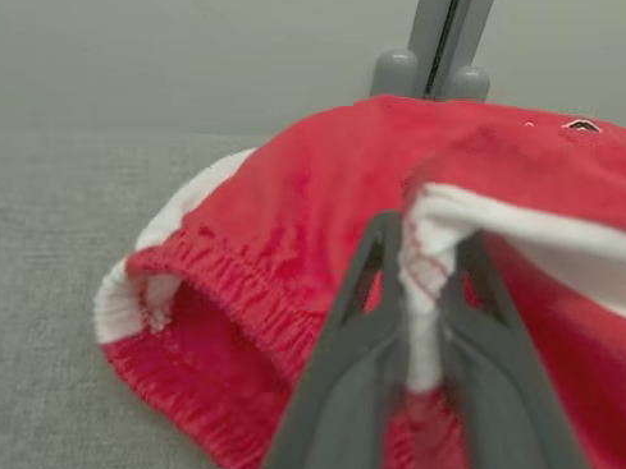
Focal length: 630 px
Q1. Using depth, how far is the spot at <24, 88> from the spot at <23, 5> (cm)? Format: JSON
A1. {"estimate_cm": 8.0}

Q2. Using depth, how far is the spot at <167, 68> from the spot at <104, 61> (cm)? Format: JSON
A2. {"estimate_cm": 4.9}

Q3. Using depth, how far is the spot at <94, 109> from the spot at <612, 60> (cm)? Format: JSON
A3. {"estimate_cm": 48.9}

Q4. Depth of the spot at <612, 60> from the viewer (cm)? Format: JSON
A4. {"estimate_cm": 57.0}

